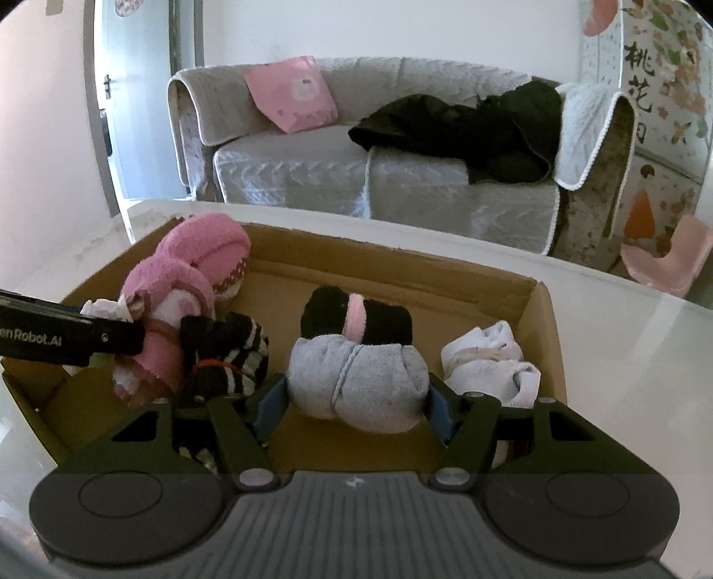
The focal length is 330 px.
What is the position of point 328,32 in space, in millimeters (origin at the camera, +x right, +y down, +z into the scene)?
(-127, -1320, 1210)

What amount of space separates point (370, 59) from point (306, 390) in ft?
5.14

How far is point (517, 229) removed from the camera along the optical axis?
86.6 cm

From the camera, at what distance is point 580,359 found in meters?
0.21

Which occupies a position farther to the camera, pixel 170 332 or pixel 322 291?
pixel 322 291

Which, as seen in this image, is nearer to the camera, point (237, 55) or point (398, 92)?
point (398, 92)

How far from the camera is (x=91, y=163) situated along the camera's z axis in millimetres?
984

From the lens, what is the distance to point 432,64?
1128 millimetres

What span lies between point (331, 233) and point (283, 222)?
0.07 metres

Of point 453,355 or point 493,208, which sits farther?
point 493,208

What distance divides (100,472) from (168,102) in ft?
4.61

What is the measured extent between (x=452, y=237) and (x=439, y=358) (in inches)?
7.43

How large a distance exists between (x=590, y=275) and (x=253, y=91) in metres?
1.35

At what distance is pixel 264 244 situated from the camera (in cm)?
26.7

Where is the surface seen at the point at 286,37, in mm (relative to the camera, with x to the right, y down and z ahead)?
(-348, -1362, 1259)

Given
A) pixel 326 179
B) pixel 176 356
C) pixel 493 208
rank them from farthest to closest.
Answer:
pixel 326 179 > pixel 493 208 > pixel 176 356

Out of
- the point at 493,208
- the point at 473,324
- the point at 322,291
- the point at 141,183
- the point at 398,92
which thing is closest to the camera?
the point at 322,291

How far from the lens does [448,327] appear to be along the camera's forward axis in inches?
8.78

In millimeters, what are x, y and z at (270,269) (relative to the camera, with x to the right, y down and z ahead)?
(-72, -29, 276)

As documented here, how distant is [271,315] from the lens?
0.24 metres

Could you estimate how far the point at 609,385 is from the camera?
7.30 inches

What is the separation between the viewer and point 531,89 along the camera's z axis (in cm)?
81.2

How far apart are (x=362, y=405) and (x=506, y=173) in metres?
0.90
